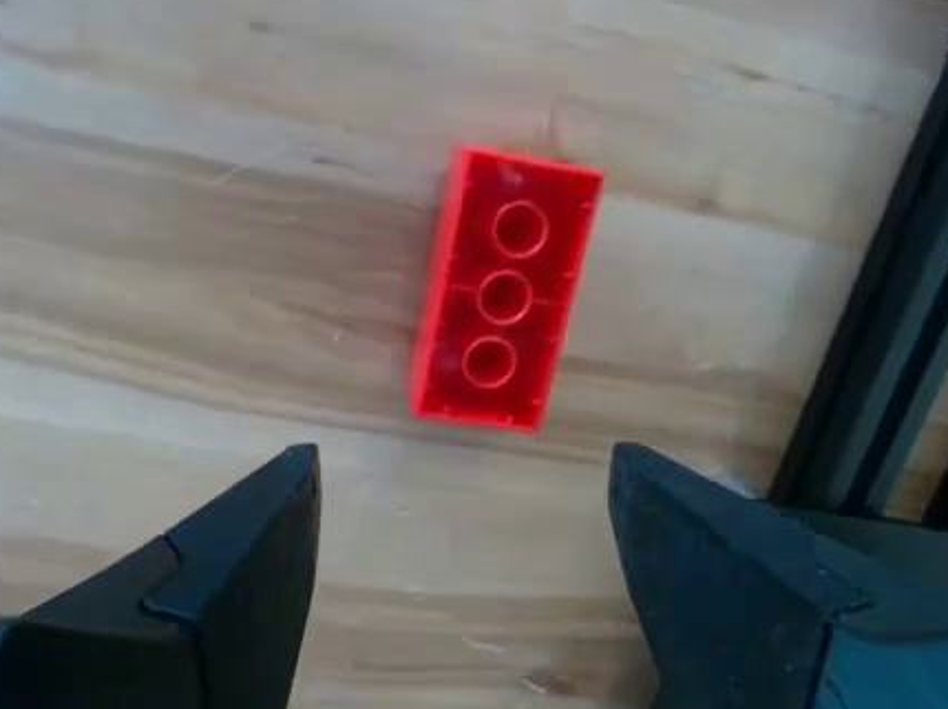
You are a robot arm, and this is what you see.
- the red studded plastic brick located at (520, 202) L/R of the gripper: right
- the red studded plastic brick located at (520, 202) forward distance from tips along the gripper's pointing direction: 6.6 cm
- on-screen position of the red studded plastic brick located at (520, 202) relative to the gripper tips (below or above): above
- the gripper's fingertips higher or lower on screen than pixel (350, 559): higher
